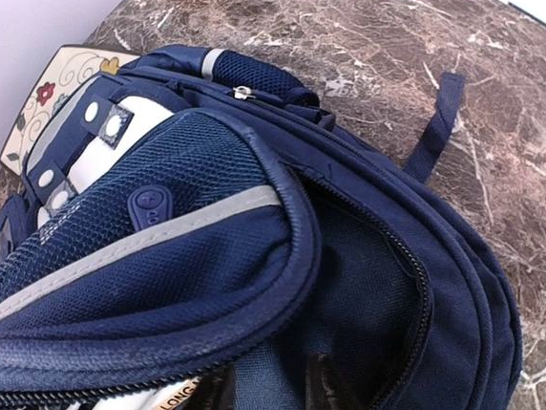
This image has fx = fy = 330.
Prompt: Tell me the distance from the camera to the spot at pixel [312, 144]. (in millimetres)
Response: 137mm

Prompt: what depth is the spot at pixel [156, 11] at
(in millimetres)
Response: 389mm

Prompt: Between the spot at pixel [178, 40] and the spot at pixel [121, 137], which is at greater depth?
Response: The spot at pixel [178, 40]

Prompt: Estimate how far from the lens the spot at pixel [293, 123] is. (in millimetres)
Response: 144mm

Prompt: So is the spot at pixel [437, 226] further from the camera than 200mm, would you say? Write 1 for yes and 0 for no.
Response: 0

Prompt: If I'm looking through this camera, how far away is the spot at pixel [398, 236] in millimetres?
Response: 102mm

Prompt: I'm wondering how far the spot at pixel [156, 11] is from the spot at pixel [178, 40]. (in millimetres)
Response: 89mm

